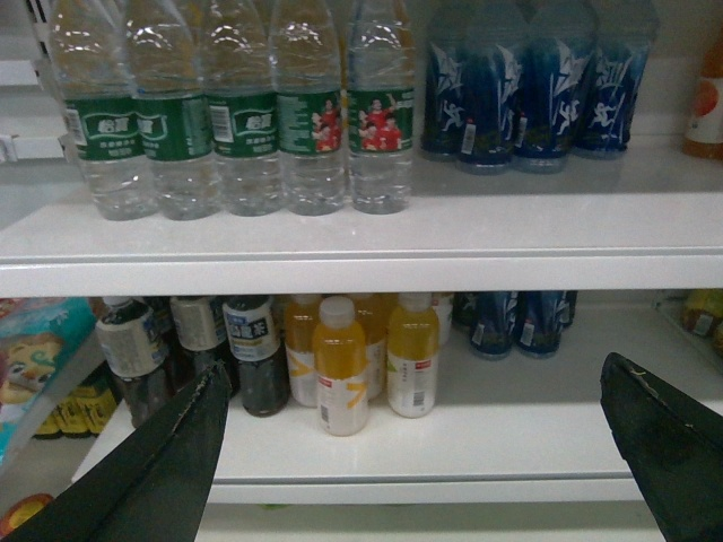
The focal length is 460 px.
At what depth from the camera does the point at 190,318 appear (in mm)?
565

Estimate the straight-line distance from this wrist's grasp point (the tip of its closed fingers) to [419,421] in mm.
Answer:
539

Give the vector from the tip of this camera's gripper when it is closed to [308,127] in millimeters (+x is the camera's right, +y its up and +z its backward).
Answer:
(-64, 166, -310)

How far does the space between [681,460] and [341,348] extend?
45.3cm

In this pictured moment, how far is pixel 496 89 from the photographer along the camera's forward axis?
0.522 m

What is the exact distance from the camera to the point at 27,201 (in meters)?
0.717

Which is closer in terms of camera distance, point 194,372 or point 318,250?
point 318,250

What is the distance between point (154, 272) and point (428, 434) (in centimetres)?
39.3

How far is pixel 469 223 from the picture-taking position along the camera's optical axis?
0.442m

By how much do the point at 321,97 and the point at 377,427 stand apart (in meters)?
0.414

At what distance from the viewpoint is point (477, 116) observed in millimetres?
546

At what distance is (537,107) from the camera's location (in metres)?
0.539

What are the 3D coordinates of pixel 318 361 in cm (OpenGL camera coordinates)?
(-6.2, -9.2, -54.0)

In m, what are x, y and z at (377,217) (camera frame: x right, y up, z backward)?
(0.008, 0.067, -0.455)

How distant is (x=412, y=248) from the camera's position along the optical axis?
392mm

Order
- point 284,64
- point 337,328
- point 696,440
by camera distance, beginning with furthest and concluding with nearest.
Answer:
point 337,328, point 284,64, point 696,440

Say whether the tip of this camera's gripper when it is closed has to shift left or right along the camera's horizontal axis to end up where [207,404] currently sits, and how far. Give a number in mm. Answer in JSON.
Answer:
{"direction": "left", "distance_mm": 39}

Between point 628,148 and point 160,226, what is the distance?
0.649 metres

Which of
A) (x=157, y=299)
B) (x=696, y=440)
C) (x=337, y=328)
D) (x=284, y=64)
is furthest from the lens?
(x=157, y=299)

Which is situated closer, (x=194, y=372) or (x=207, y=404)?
(x=207, y=404)

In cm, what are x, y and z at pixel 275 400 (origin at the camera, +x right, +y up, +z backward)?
(-12.8, -15.6, -61.0)

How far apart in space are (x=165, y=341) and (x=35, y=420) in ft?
0.589

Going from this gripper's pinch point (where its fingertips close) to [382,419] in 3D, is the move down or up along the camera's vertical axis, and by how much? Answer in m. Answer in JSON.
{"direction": "down", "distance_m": 0.161}

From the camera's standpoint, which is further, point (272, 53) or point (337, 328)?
point (337, 328)

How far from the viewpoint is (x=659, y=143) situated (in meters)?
0.670

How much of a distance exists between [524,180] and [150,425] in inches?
21.71

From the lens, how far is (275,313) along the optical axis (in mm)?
568
